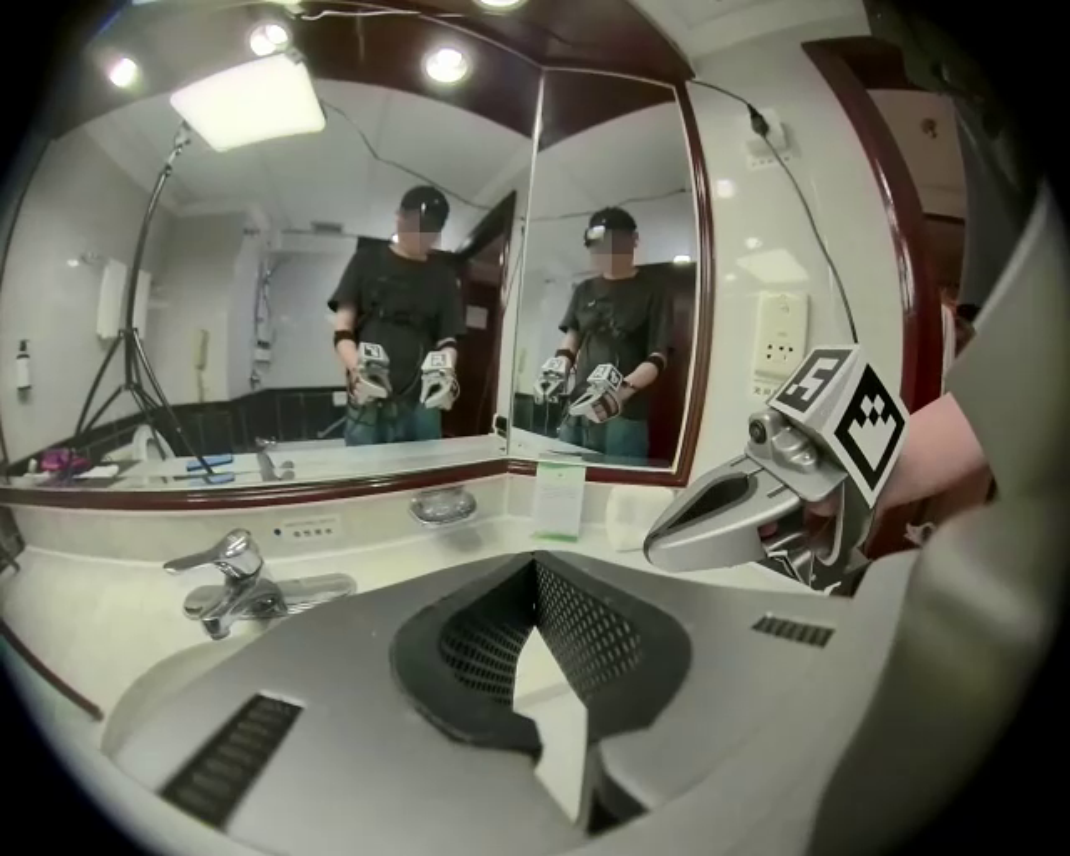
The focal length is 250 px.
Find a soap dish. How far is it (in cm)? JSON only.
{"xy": [443, 504], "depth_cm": 40.0}
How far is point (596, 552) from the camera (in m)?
0.424
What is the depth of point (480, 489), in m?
0.476
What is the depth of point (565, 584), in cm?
9.0
